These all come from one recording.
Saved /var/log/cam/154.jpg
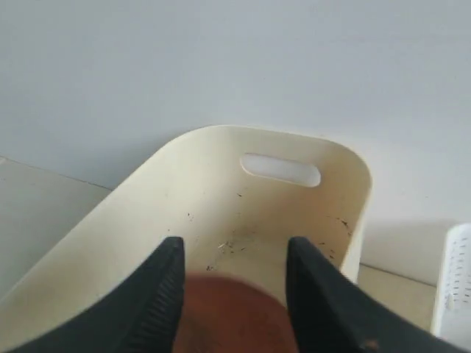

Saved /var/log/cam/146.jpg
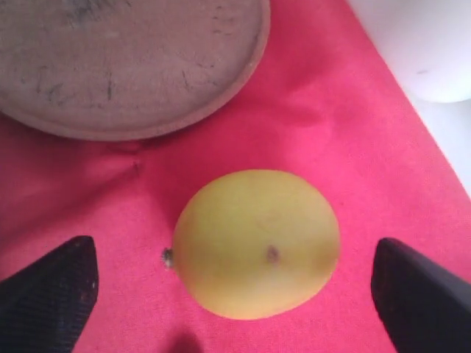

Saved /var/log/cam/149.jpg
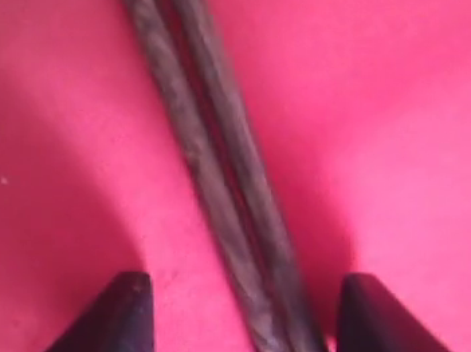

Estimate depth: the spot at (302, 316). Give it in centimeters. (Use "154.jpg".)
9.9
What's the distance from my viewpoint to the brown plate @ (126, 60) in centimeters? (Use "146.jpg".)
17.3
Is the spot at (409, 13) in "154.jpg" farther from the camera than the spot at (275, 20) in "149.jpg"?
yep
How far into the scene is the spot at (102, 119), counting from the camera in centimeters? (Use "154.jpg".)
40.4
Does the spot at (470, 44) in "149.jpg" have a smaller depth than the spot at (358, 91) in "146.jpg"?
yep
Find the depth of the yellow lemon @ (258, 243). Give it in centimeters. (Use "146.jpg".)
11.4
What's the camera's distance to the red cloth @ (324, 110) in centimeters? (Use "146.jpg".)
18.3
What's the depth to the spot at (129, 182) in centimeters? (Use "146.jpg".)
15.9
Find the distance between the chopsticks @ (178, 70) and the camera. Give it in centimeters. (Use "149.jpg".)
11.1
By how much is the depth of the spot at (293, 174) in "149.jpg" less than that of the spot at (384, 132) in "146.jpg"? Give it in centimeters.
6.6
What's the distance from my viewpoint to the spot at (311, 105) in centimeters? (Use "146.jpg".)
18.3
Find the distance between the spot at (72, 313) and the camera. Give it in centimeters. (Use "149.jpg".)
12.0
